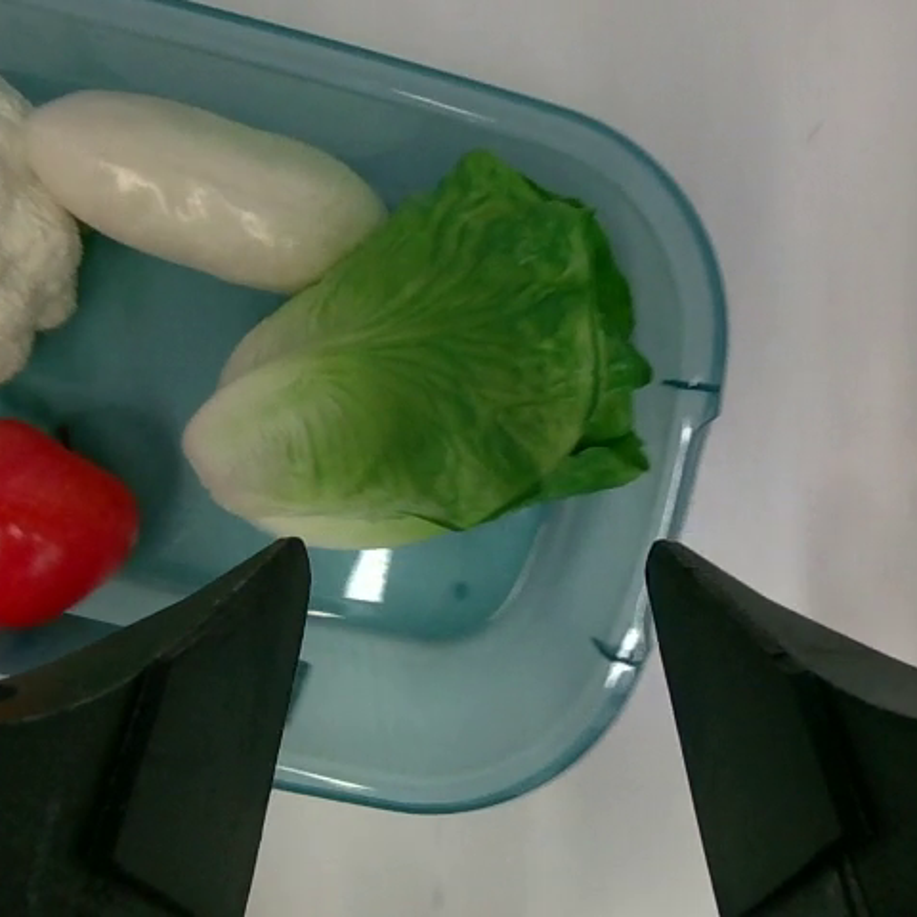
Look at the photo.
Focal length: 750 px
Direction in the image for moving the lettuce to the red tomato @ (4,520)? Pick up or down.
a) down b) up
a
For the red tomato @ (4,520) to end up at the teal bowl @ (511,717), does it shift right or left?
a) right b) left
a
To place the teal bowl @ (511,717) at the lettuce, would a person move it down or up in the picture?
a) up b) down
a
Measured against the lettuce, does the red tomato @ (4,520) sit left or right in the frame?
a) left b) right
a
